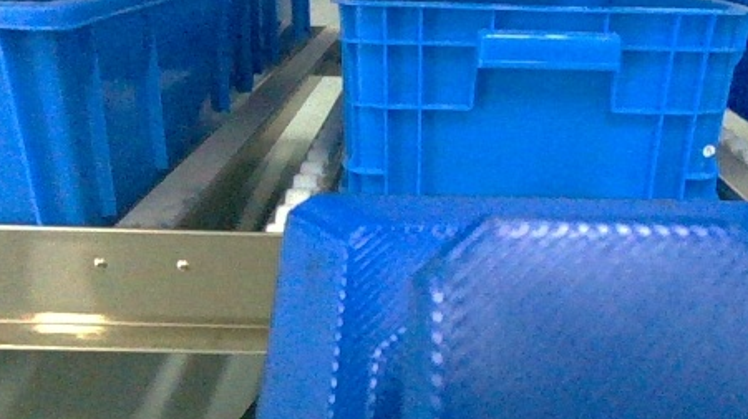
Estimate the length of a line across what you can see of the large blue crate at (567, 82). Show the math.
Actual span ~ 28.9 cm
Endpoints: (346, 80), (729, 85)
Apparent span = sqrt((729 - 346)**2 + (85 - 80)**2) = 383 px
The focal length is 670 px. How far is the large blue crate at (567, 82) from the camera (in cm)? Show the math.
Distance = focal length * actual span / apparent span = 670 * 28.9 / 383 = 50.6 cm
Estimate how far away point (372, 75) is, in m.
0.495
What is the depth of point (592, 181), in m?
0.536
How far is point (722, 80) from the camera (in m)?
0.503
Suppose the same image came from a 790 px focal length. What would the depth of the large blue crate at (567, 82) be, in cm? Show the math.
Distance = focal length * actual span / apparent span = 790 * 28.9 / 383 = 59.6 cm
